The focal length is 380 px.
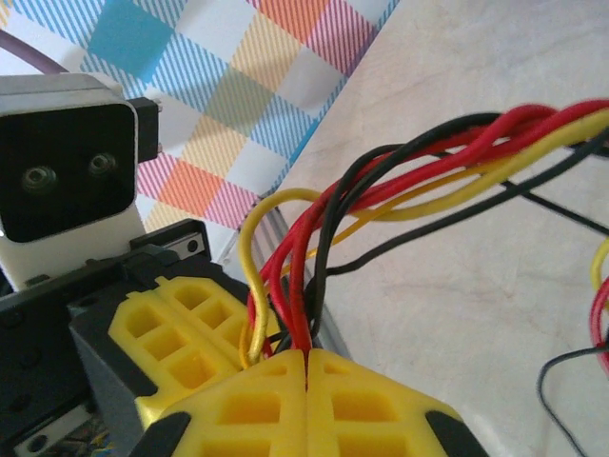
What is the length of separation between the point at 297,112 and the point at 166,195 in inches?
10.66

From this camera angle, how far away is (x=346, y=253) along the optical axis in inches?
17.34

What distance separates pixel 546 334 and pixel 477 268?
71 mm

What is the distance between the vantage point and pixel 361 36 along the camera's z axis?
2.002ft

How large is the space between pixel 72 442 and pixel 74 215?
0.091 meters

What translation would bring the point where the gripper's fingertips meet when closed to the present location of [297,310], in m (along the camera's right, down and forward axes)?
(-0.002, -0.015, 0.001)

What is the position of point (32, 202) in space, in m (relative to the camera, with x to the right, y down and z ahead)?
(-0.075, -0.008, 0.104)

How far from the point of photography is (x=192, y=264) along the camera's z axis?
0.465 feet

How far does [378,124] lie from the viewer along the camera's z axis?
481 millimetres

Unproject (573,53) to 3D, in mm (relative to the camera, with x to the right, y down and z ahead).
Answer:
(220, -141, 298)

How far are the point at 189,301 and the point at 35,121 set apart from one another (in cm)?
6.9

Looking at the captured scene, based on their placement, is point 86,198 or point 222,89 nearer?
point 86,198

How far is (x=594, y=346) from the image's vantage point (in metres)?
0.218

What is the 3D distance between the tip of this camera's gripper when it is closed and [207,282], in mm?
55

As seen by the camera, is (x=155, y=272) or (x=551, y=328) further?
(x=551, y=328)

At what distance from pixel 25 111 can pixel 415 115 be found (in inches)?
15.95

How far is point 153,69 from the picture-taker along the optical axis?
547mm

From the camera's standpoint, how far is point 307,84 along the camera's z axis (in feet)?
2.047

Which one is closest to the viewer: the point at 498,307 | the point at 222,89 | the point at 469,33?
the point at 498,307

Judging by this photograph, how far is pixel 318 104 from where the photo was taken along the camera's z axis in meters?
0.649

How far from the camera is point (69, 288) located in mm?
123

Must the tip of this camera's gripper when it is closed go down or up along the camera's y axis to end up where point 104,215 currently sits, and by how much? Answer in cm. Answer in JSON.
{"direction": "up", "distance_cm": 4.0}

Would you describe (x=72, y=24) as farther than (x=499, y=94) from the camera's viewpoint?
Yes

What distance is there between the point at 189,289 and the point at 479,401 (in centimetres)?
23.5

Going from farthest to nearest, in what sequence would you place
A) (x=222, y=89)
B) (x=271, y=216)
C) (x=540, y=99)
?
(x=271, y=216)
(x=222, y=89)
(x=540, y=99)

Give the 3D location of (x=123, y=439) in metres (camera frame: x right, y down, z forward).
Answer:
(-0.054, 0.064, 0.113)

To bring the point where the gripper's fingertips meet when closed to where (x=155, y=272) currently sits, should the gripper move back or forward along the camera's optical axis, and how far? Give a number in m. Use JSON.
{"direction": "forward", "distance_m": 0.039}
